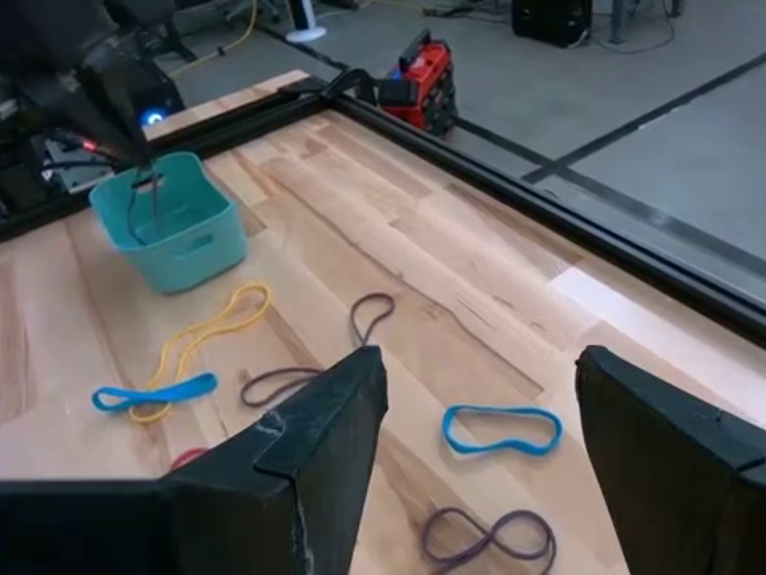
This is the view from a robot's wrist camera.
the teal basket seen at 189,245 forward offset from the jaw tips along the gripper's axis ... 0.316 m
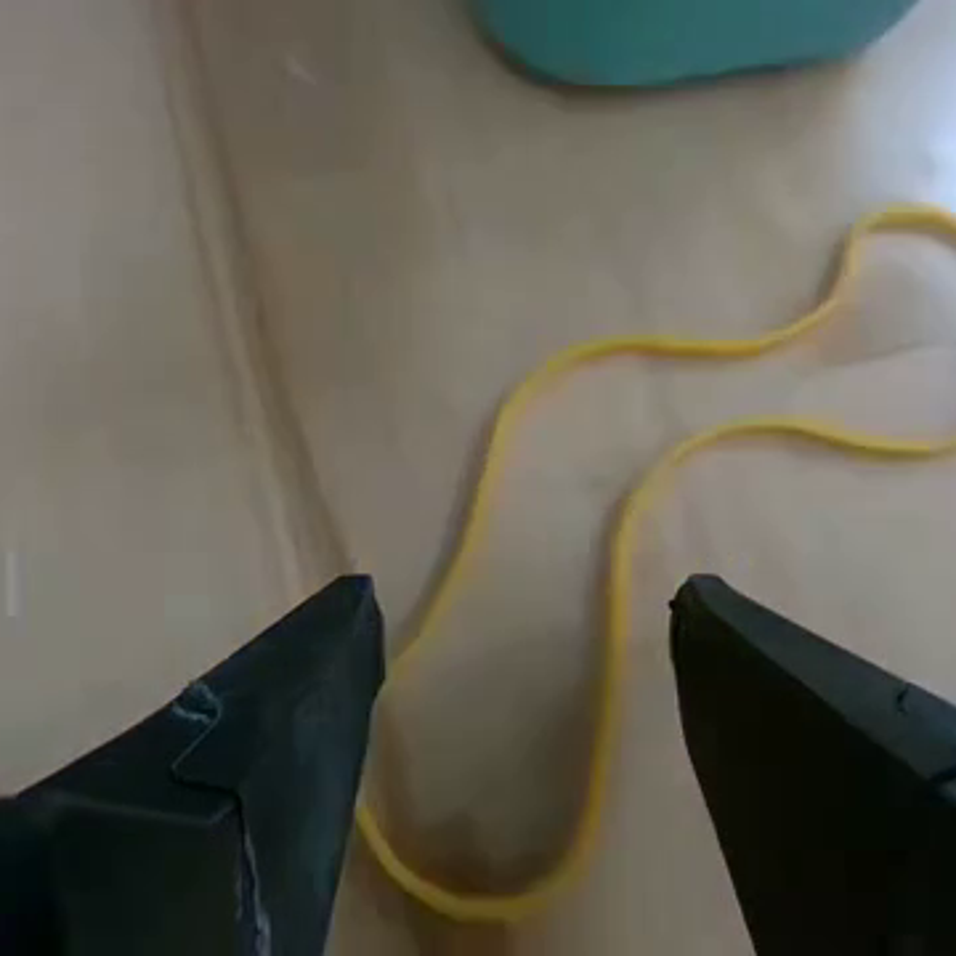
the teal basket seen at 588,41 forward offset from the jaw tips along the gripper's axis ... 0.064 m
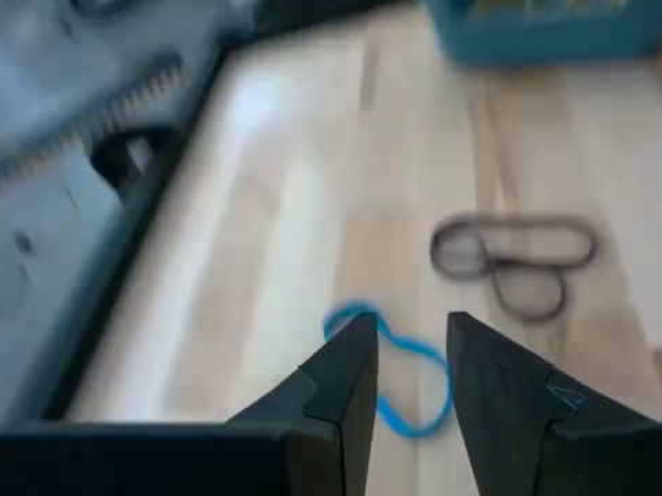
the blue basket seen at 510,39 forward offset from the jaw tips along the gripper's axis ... 0.197 m
